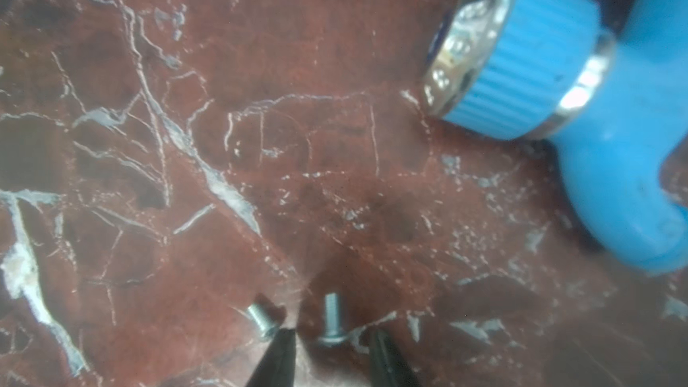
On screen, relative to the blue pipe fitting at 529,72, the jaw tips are lower.
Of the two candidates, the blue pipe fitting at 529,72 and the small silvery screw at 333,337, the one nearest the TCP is the small silvery screw.
